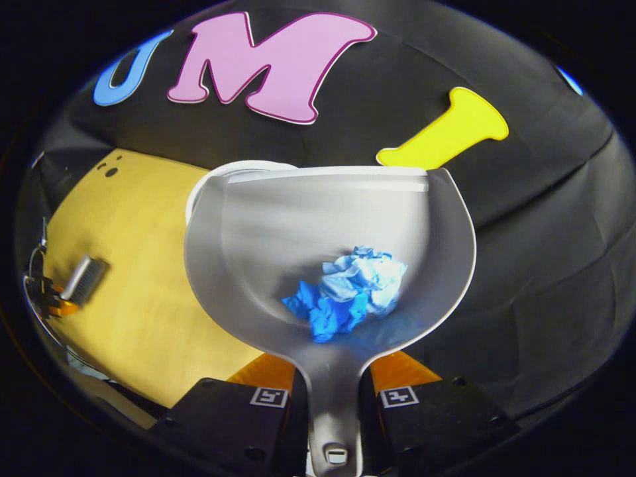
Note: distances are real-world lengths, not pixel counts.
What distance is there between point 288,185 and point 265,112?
0.951 feet

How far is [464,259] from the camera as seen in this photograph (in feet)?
0.389

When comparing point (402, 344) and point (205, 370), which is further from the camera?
point (205, 370)

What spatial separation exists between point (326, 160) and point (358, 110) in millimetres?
154

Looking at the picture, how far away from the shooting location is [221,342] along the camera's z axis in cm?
33.7

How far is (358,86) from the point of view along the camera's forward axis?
0.813ft

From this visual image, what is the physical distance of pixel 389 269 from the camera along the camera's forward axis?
0.471ft

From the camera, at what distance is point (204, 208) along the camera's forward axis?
0.157 m

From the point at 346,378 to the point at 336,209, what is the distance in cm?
13.8

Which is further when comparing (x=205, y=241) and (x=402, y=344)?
(x=205, y=241)

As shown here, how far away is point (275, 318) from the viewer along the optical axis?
0.146 meters

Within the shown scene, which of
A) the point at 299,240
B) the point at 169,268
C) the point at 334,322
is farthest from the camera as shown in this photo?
the point at 169,268

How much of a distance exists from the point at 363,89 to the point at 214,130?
1.158 ft

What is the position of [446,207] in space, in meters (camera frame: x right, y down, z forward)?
(0.105, -0.030, 0.151)

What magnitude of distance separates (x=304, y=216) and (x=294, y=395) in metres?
0.143

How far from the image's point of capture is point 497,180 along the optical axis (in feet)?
1.047

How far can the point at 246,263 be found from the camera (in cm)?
16.5

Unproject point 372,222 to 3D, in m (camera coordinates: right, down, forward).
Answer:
(0.044, -0.015, 0.166)

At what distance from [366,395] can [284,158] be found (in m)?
0.503

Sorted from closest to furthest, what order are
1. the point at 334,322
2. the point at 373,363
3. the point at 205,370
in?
the point at 373,363
the point at 334,322
the point at 205,370

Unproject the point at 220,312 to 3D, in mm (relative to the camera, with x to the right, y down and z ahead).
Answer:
(-64, 53, 119)

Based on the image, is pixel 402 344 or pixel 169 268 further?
pixel 169 268

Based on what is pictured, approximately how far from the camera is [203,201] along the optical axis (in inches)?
6.17
